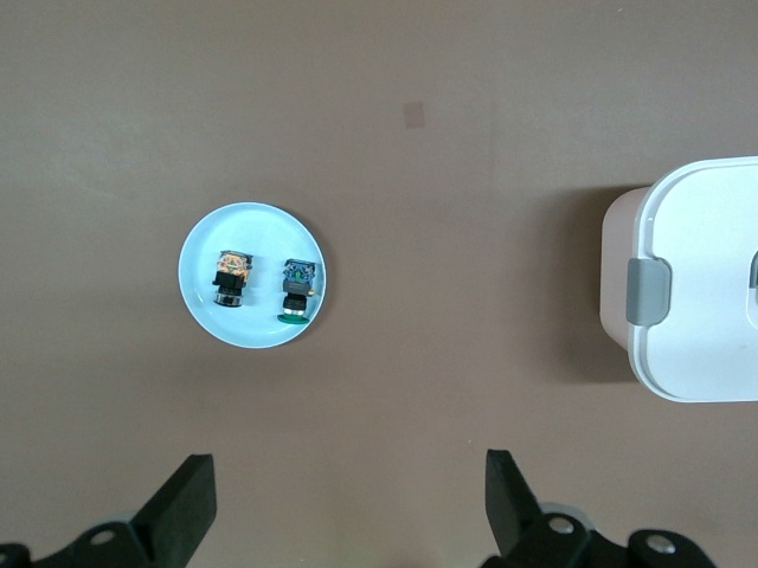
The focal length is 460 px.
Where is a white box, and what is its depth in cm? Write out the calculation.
Location: (699, 295)
Endpoints: (678, 168), (678, 401)
Span in pixels = 401 - 168 = 233 px
Real span ≈ 22.7 cm
Distance from the camera = focal length * real span / span in pixels = 460 * 22.7 / 233 = 44.8 cm
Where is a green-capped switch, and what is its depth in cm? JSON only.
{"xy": [297, 291], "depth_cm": 56.2}
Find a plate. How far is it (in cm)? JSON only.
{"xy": [255, 231], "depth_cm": 57.6}
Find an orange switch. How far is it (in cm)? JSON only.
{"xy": [233, 276], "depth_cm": 55.9}
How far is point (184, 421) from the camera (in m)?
0.628
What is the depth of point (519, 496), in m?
0.120
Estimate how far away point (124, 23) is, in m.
0.537
